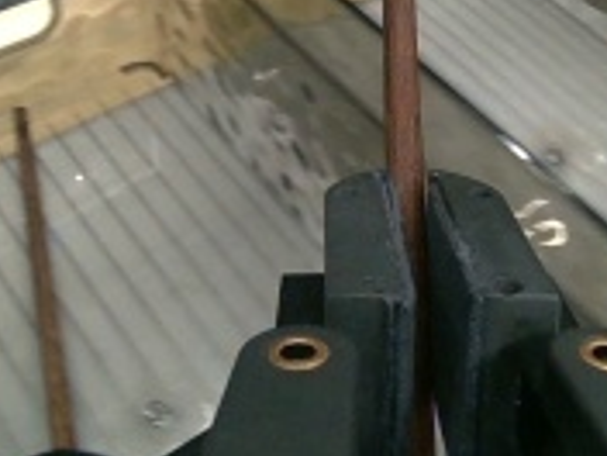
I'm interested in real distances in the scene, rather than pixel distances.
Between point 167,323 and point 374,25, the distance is 11.0 centimeters.
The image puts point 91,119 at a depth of 27.9 centimeters.
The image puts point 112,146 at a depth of 27.3 centimeters.
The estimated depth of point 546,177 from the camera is 18.4 centimeters.
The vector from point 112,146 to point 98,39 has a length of 4.0 centimeters.
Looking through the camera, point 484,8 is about 33.3 centimeters away.
